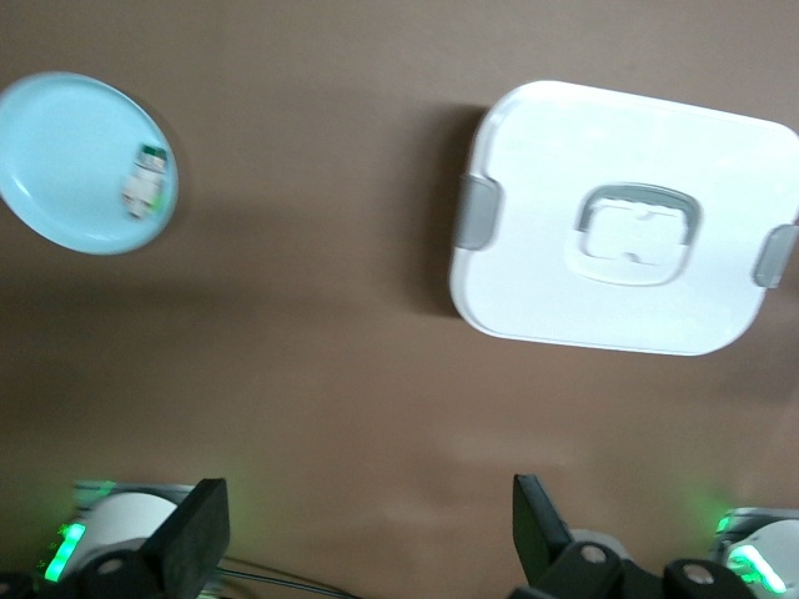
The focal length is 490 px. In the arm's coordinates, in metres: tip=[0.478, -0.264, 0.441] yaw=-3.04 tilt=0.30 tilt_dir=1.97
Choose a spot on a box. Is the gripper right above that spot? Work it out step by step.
Box: at (624, 219)
Going straight down, the gripper lands at: (360, 219)
Error right in the image ≈ 0.249 m
Error up in the image ≈ 0.023 m
Image right, in the arm's axes = (cos(yaw), sin(yaw)) = (cos(-3.04), sin(-3.04)) = (-0.995, -0.101)
Image up, in the arm's axes = (-sin(yaw), cos(yaw)) = (0.101, -0.995)
Move = error right × image right + error up × image up = 0.249 × (-0.995, -0.101) + 0.023 × (0.101, -0.995) = (-0.245, -0.048) m
New position = tip + move = (0.478, -0.264) + (-0.245, -0.048) = (0.233, -0.312) m
Length of the move = √((-0.245)² + (-0.048)²) = 0.250 m
Lined up (within 0.02 m)? 0.250 ≥ 0.02, so no
